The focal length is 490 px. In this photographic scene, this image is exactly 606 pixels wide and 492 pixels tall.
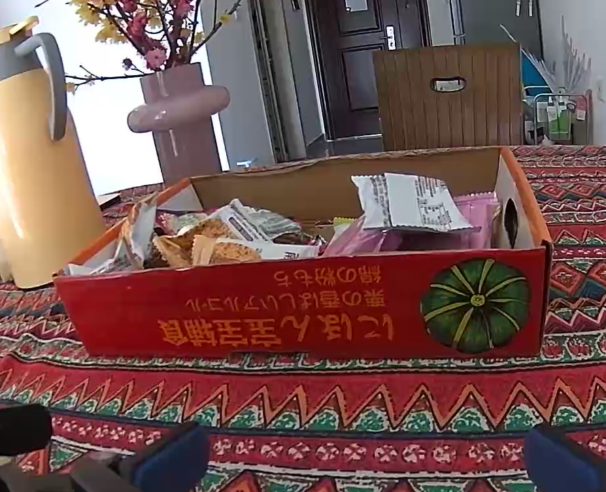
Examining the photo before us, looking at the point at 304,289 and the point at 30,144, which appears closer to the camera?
the point at 304,289

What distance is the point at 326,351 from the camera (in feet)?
0.926

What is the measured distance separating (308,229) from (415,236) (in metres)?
0.229

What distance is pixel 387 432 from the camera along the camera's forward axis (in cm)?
22.0

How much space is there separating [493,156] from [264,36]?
3693 millimetres

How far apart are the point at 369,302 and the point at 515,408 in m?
0.095

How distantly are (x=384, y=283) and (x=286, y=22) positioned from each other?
4.071 meters

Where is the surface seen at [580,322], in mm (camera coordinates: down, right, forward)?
(44, 173, 267)

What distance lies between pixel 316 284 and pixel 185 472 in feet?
0.531

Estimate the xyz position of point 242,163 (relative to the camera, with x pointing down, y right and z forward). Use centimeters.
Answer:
(-55.6, -40.9, 323.7)

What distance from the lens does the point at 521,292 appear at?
9.10 inches

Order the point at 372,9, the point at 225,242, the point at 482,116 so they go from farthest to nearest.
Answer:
the point at 372,9 > the point at 482,116 > the point at 225,242

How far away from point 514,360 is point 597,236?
0.653ft

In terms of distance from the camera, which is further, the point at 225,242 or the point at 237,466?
the point at 225,242

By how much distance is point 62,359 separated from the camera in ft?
1.158

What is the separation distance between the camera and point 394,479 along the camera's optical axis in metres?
0.192

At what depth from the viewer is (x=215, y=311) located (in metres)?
0.289

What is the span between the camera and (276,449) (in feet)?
0.738

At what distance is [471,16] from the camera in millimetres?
2727

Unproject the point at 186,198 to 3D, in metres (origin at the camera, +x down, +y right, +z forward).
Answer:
(-0.052, -0.122, 0.501)

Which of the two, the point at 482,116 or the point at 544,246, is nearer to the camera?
the point at 544,246

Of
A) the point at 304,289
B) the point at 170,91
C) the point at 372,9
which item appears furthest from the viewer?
the point at 372,9

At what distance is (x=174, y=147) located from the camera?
0.662 meters
